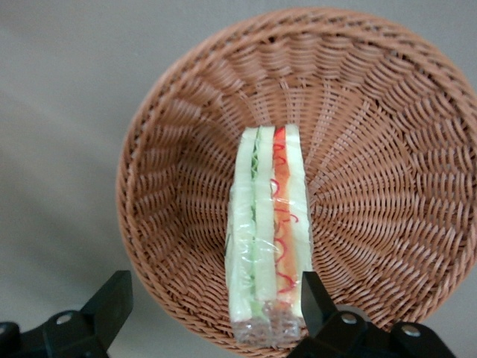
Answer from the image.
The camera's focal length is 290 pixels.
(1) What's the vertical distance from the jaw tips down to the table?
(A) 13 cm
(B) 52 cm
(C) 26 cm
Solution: (A) 13 cm
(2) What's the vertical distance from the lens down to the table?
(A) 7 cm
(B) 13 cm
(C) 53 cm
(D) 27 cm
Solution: (D) 27 cm
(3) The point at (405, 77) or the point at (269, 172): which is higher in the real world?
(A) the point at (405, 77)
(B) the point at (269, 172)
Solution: (B) the point at (269, 172)
